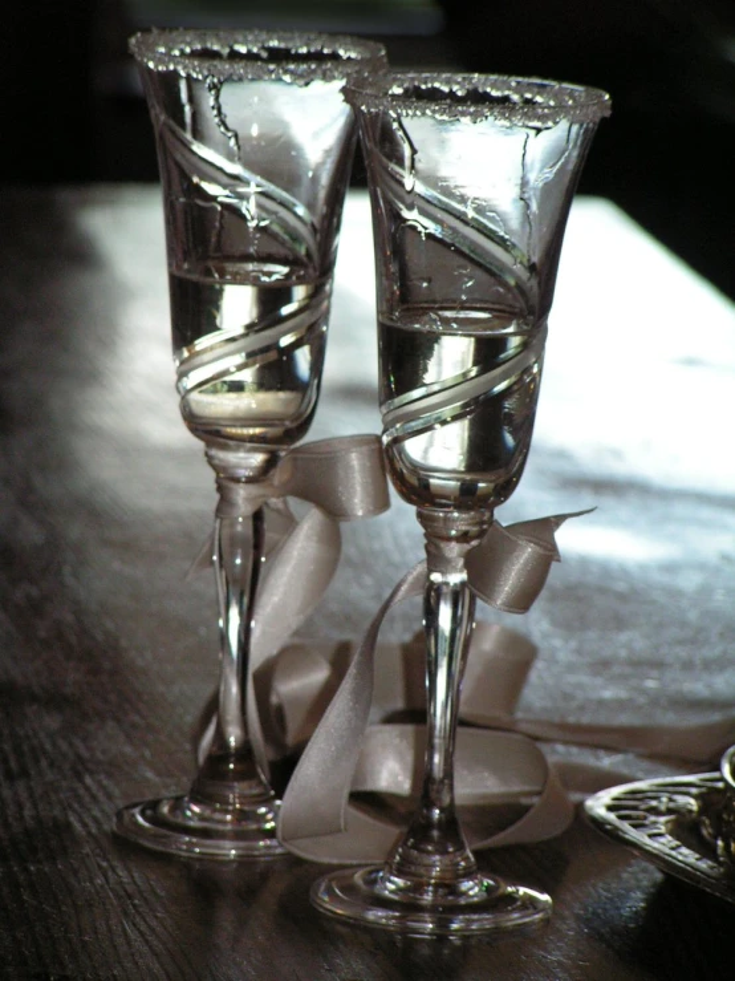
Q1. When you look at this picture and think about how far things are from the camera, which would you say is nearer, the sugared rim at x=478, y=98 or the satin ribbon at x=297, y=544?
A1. sugared rim

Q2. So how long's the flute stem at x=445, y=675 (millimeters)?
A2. 99

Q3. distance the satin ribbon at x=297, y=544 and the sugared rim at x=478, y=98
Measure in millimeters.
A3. 159

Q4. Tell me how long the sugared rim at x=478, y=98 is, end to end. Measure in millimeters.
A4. 67

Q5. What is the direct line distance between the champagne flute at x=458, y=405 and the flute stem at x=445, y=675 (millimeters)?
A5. 73

